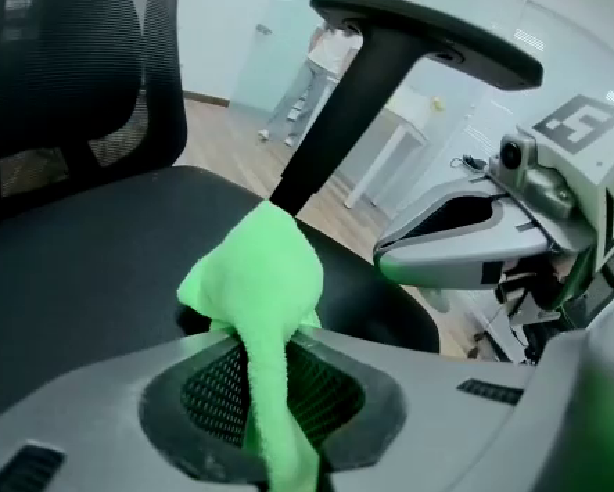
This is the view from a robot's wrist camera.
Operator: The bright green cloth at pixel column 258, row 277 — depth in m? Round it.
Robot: 0.1 m
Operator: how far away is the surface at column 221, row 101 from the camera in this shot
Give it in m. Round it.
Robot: 2.1 m
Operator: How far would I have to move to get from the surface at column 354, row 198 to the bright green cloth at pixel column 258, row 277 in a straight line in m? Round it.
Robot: 1.6 m
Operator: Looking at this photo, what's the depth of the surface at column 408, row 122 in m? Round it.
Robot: 1.2 m
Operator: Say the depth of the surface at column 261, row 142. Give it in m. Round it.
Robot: 1.9 m
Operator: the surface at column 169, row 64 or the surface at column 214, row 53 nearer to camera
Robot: the surface at column 169, row 64
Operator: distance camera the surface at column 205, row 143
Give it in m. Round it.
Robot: 1.4 m
